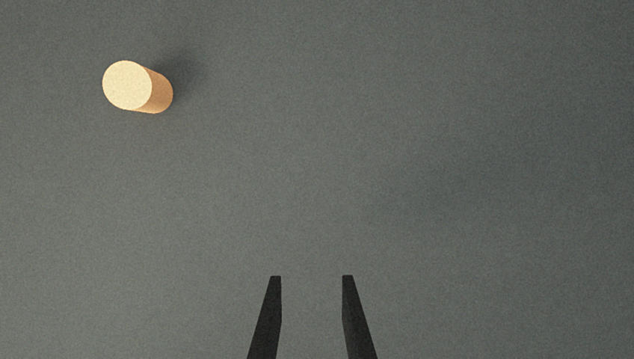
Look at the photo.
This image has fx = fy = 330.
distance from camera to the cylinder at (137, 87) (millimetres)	176
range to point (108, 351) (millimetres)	227
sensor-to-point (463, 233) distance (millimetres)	232
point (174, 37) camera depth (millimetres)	203
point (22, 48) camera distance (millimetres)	198
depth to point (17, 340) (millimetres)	222
